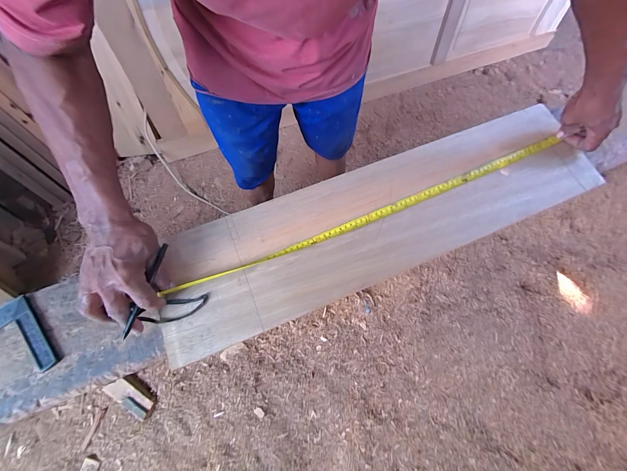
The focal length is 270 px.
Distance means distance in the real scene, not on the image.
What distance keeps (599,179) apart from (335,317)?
0.580 metres

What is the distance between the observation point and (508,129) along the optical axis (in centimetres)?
53.5

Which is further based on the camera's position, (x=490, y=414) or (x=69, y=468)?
(x=69, y=468)

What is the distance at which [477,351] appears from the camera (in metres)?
0.551

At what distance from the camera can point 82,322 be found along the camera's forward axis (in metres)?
0.440

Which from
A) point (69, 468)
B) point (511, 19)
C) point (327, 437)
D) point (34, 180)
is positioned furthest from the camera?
point (511, 19)

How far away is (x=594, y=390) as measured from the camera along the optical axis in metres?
0.526

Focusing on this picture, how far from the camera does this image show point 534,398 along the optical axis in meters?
0.510

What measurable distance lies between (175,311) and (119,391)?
1.057ft

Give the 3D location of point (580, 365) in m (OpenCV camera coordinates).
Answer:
(0.538, 0.262, 0.541)

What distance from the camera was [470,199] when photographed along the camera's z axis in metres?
0.484

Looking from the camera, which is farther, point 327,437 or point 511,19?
point 511,19

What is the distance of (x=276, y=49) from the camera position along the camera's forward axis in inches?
16.81

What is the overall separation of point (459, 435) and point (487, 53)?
1.812m

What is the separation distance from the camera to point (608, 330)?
1.847 feet

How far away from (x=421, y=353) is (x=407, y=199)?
32.4 cm

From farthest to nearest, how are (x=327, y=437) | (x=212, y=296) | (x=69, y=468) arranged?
(x=69, y=468) > (x=327, y=437) > (x=212, y=296)

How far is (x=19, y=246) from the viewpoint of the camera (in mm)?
1078

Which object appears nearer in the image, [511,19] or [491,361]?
[491,361]

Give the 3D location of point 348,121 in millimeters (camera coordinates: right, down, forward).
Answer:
(92, -300, 706)

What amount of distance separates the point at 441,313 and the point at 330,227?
1.112ft

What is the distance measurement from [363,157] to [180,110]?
811mm

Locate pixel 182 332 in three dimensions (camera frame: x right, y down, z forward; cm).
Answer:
(-19.6, 14.6, 40.2)
